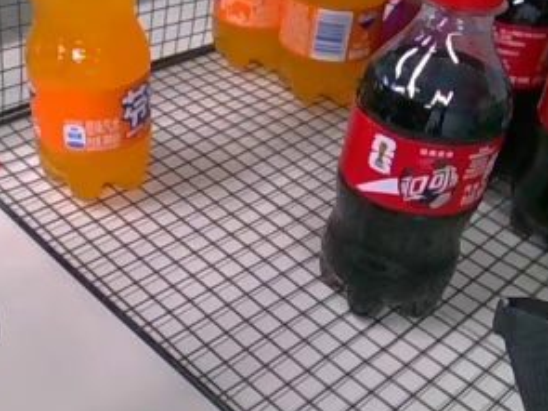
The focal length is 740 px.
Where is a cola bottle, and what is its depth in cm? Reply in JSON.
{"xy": [417, 140], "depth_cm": 28.4}
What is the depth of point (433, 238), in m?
0.311
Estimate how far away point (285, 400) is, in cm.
30.0
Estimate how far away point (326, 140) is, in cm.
45.6
